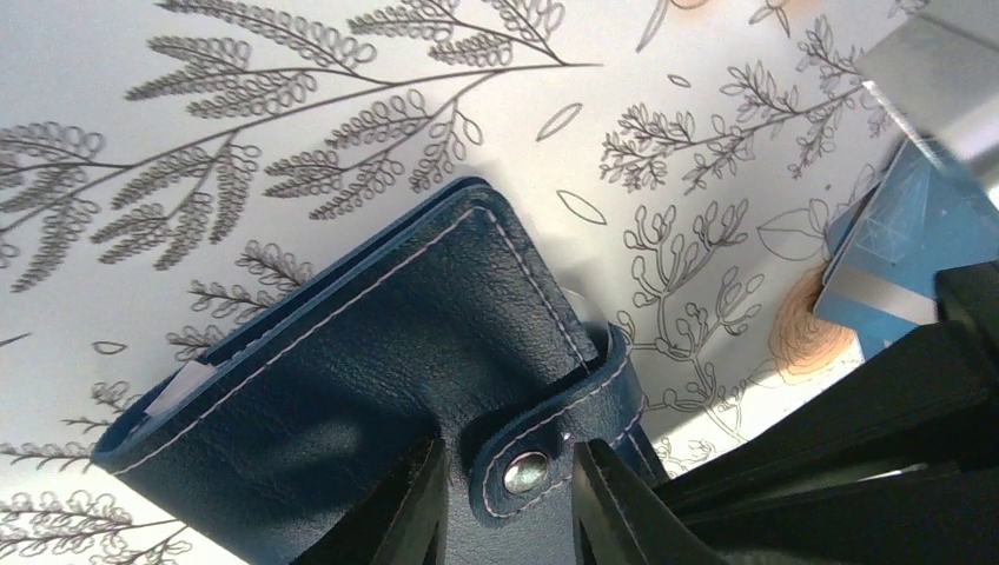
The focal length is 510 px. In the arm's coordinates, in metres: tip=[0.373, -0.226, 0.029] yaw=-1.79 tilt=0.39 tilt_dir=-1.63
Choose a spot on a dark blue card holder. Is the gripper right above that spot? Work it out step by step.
Dark blue card holder: pixel (428, 344)
Spot straight below the gripper: (506, 456)
Gap right in the image ≈ -0.013 m
Gap up in the image ≈ 0.025 m
Image right, in the arm's axes = (cos(yaw), sin(yaw)) = (cos(-1.79), sin(-1.79)) = (-0.217, -0.976)
Image up, in the arm's axes = (-sin(yaw), cos(yaw)) = (0.976, -0.217)
Move = gap right × image right + gap up × image up = -0.013 × (-0.217, -0.976) + 0.025 × (0.976, -0.217) = (0.027, 0.007) m
Goal = tip + move = (0.373, -0.226) + (0.027, 0.007) = (0.400, -0.219) m
Length of the move = √(0.027² + 0.007²) = 0.028 m
Lined up (within 0.02 m)? 0.028 ≥ 0.02, so no
